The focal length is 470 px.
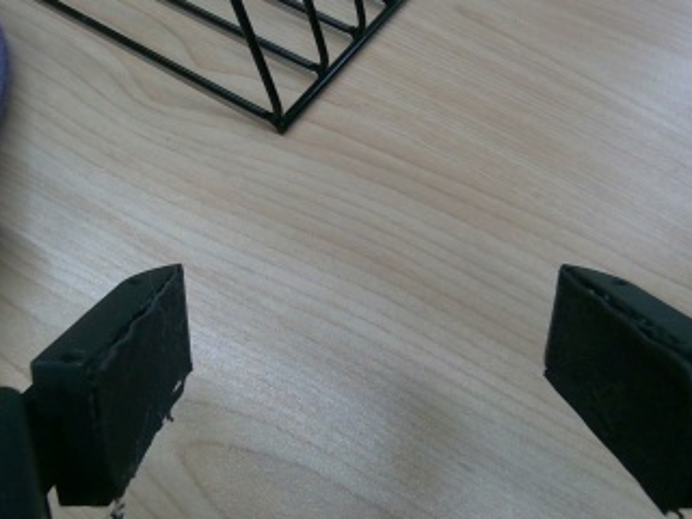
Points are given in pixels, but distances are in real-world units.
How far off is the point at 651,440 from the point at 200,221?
0.421 ft

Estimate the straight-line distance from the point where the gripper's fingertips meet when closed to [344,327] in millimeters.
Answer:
32

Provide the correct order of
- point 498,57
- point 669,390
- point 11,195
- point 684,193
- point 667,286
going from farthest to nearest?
point 498,57, point 684,193, point 667,286, point 11,195, point 669,390

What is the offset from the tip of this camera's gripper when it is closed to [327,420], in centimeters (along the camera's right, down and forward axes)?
(-0.9, 3.7, 1.4)

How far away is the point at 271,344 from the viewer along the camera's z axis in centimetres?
13.5

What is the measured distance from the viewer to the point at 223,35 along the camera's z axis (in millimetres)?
195

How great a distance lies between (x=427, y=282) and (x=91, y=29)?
0.552ft

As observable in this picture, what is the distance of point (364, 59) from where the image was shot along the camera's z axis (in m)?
0.20

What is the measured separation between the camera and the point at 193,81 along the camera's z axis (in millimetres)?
177

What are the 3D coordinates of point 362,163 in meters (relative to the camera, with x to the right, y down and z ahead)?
(0.006, -0.035, 0.172)

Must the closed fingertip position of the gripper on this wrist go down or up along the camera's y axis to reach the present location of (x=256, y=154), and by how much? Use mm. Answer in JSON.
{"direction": "up", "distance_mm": 44}

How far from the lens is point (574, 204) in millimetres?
178

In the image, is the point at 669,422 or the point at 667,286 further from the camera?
the point at 667,286

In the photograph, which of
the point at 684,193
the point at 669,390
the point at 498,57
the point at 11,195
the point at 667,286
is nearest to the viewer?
the point at 669,390

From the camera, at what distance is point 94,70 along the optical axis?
17.6 cm

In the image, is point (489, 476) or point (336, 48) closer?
point (489, 476)

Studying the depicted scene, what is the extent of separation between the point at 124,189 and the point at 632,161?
19.4cm

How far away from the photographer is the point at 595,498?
128mm

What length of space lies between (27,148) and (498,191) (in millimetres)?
166

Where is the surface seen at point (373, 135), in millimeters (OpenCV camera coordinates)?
(10, -47, 180)

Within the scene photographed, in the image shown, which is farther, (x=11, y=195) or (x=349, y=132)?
(x=349, y=132)

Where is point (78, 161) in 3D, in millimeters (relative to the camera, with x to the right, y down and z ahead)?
(-91, -33, 155)

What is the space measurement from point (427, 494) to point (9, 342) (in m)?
0.12

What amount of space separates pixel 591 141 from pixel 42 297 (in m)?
0.21

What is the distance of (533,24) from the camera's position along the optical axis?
22.9 centimetres

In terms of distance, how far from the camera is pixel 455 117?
19.0cm

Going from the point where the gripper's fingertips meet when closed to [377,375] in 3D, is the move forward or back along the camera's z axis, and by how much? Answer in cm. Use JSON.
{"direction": "forward", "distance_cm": 2.3}
